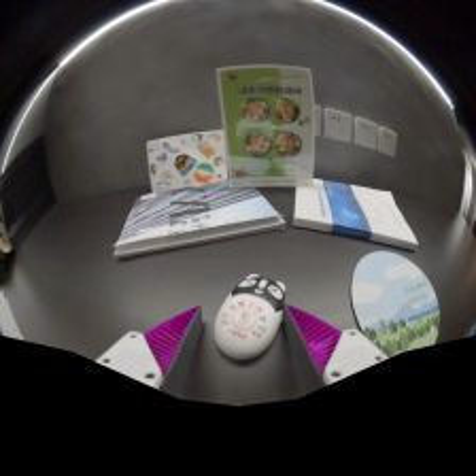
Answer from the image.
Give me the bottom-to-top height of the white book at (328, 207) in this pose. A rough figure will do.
0.03 meters

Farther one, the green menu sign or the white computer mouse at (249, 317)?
The green menu sign

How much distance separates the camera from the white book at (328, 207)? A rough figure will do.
0.34 meters

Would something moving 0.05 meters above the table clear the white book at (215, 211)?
Yes

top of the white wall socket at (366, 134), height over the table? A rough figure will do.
0.23 meters

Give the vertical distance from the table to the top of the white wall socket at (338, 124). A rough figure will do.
0.23 meters

